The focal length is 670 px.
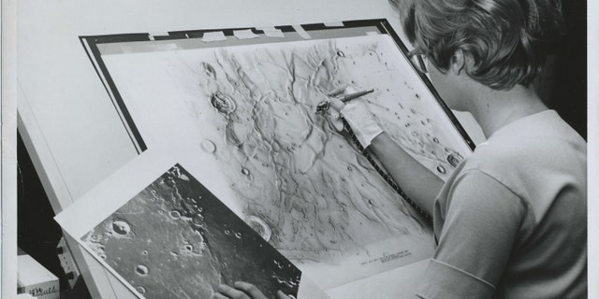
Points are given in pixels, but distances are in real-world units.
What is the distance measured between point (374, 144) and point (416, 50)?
0.83 feet

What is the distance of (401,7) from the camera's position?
5.02ft

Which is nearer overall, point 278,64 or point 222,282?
point 222,282

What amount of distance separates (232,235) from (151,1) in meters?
0.50

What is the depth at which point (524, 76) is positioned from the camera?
1.45 m

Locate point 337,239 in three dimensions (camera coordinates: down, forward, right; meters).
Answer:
(0.19, 1.37, 0.08)

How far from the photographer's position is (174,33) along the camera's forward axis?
4.51ft

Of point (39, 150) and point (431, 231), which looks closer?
point (39, 150)

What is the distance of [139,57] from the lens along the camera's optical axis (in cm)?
132

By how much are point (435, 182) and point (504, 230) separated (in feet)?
0.88

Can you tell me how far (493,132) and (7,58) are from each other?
1.00 meters

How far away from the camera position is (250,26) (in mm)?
1457

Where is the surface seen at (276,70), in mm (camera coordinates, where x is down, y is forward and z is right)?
(-172, 1452, -50)

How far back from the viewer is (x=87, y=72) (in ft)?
4.17

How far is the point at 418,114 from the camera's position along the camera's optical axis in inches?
63.1

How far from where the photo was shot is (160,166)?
1.25 m

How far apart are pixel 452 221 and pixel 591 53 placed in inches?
20.9

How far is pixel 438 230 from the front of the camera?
55.9 inches

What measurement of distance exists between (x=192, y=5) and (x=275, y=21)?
193mm

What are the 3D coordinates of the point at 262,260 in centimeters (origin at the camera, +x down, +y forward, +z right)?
(21, 127, -7)

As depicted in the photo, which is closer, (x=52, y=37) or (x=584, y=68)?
(x=52, y=37)
